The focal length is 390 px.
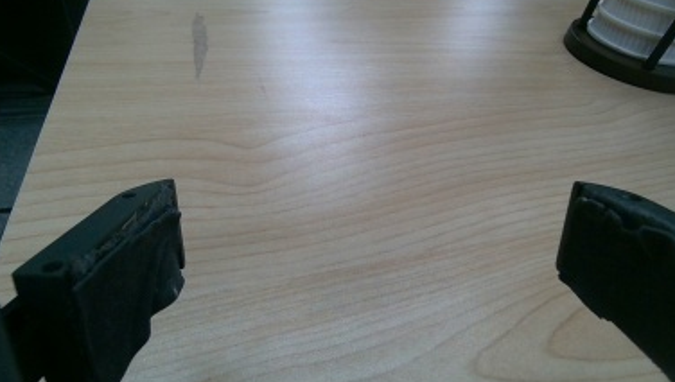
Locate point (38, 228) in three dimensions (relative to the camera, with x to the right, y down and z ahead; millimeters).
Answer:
(-109, 14, 139)

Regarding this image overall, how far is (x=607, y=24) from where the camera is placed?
0.29 m

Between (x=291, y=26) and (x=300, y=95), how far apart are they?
9.3 centimetres

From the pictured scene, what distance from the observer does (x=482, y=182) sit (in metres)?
0.18

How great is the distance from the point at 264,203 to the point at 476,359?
9.6 cm

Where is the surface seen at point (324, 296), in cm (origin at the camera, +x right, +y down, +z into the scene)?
(-0.5, 3.6, 13.4)

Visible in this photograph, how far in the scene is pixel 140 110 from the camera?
0.636 feet

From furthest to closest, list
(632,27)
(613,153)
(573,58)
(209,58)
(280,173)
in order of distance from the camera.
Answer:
(573,58), (632,27), (209,58), (613,153), (280,173)

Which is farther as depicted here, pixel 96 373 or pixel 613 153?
pixel 613 153

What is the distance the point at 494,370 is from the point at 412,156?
0.10m

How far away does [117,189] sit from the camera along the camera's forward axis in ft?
0.52

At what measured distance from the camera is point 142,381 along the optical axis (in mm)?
109

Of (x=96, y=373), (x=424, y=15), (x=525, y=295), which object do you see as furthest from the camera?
(x=424, y=15)

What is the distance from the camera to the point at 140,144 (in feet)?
0.58

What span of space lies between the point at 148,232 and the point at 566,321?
0.14 metres

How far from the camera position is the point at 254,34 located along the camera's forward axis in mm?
266

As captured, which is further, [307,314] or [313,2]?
[313,2]

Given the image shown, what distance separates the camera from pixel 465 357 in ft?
0.41

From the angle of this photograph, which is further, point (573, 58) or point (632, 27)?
point (573, 58)

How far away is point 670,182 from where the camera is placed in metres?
0.20

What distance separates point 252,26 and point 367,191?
0.17 metres

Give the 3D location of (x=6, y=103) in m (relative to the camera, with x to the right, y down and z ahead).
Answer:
(-1.038, -0.276, 1.189)

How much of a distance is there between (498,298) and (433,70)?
166mm
